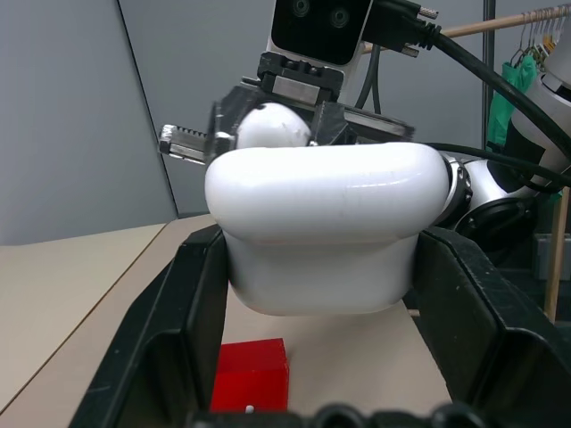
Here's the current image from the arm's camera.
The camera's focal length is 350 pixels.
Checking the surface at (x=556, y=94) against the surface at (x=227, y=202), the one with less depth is the surface at (x=227, y=202).
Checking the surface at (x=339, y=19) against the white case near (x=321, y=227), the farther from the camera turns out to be the surface at (x=339, y=19).
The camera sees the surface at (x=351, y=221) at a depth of 0.071 metres.
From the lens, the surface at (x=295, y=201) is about 0.070 metres away.
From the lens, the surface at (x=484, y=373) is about 0.063 metres away.
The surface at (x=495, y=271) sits 0.070 metres from the camera.
